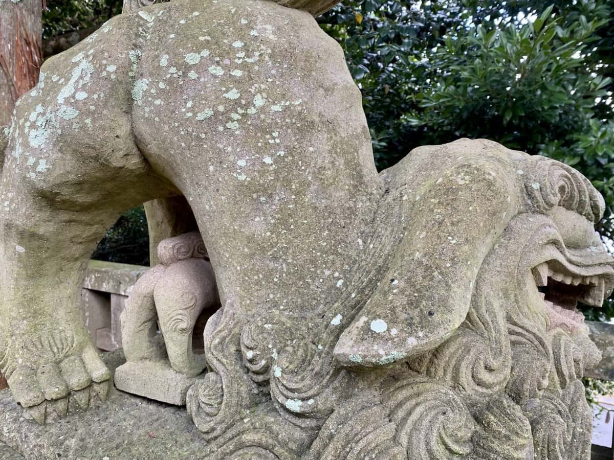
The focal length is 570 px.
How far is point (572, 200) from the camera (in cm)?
89.0
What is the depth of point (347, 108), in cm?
87.7
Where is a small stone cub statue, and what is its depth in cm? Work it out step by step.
Pixel: (175, 319)
Edges: (149, 397), (192, 232)
Span in pixels = sqrt((192 - 149)^2 + (397 - 232)^2) = 171 px
True span: about 30.0 cm
Depth = focal length * true span / span in pixels = 570 * 30.0 / 171 = 100.0 cm
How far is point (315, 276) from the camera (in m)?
0.825
